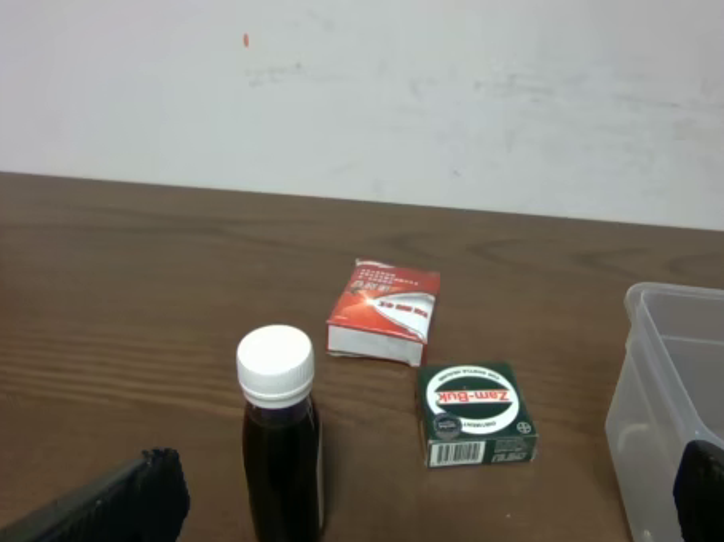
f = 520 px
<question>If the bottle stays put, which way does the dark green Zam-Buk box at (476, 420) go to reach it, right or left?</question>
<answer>left</answer>
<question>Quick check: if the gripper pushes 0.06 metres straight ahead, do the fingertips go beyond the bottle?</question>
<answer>nope</answer>
